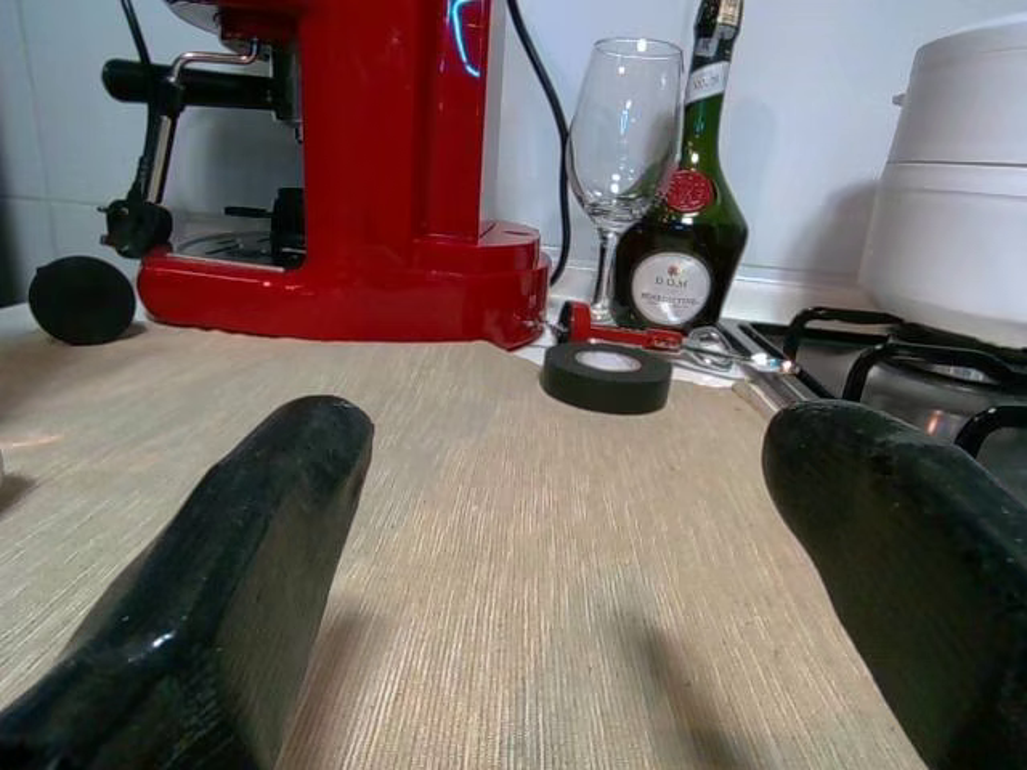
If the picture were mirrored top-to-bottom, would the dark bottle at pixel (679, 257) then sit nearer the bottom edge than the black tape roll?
yes
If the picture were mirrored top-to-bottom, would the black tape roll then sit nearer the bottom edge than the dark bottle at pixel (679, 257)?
no
